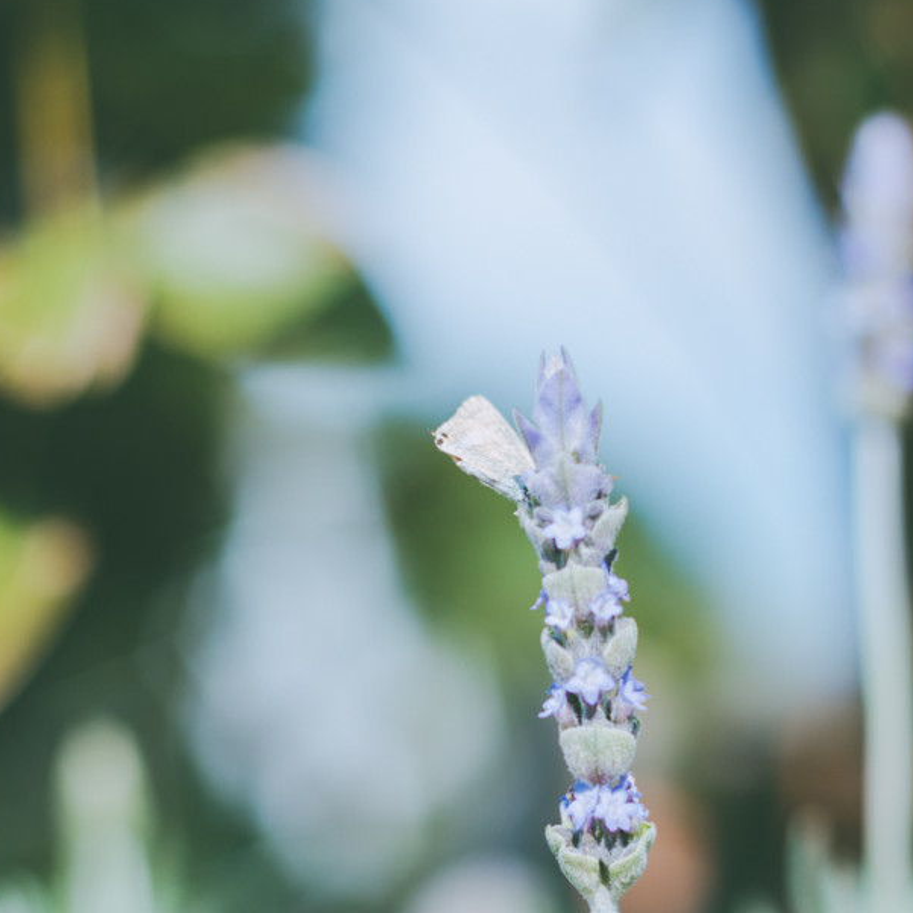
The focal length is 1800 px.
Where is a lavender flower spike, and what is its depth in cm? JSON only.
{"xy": [571, 611], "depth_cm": 15.7}
